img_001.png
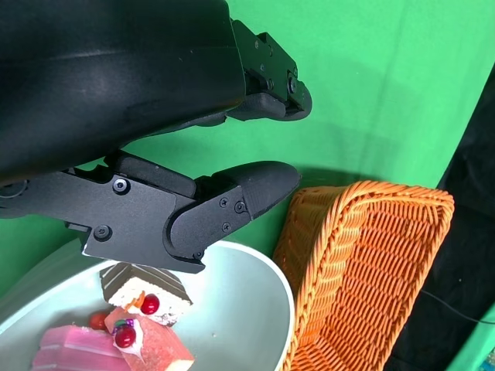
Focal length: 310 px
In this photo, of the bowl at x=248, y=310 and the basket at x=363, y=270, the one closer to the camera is the bowl.
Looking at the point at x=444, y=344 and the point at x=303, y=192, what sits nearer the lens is the point at x=303, y=192.
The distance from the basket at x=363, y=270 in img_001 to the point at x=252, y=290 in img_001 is 16.7cm.
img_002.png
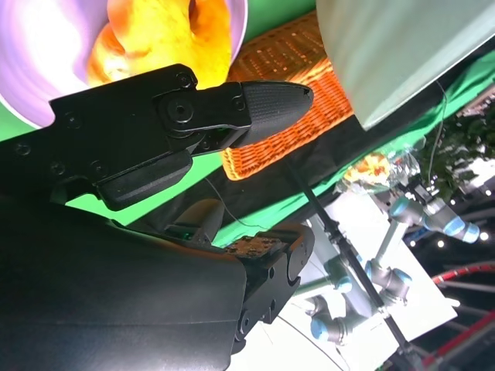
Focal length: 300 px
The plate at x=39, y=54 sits 20.5cm from the camera.
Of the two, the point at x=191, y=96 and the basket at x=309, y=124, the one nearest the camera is the point at x=191, y=96.
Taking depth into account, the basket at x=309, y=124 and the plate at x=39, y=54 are 35.4cm apart.
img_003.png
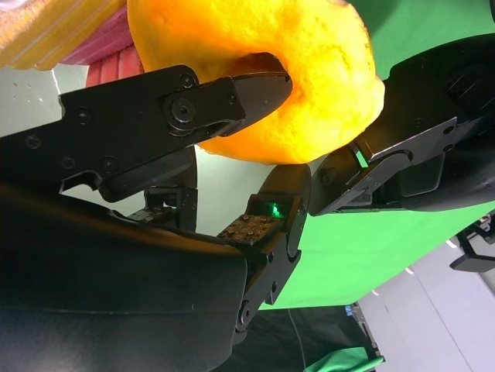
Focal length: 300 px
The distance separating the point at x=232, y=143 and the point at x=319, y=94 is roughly 4.7cm.
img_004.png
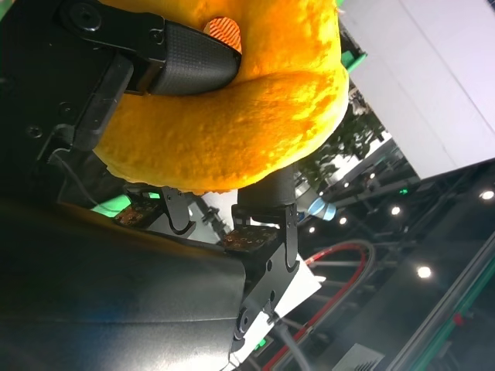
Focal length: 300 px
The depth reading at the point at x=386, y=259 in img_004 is 440.0cm.
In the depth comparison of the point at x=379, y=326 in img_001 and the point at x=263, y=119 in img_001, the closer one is the point at x=263, y=119 in img_001.
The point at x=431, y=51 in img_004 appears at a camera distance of 208.1cm.
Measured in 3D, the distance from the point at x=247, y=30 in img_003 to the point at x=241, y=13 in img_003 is 0.6cm.
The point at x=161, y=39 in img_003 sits 11.3cm from the camera.
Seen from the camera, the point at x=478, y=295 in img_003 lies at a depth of 180.1cm.
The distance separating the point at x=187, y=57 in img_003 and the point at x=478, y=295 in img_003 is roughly 230.7cm.
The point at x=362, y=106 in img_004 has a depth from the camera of 321.6cm.
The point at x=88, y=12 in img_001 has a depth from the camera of 6.2cm.
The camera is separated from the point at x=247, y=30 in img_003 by 10.2cm.
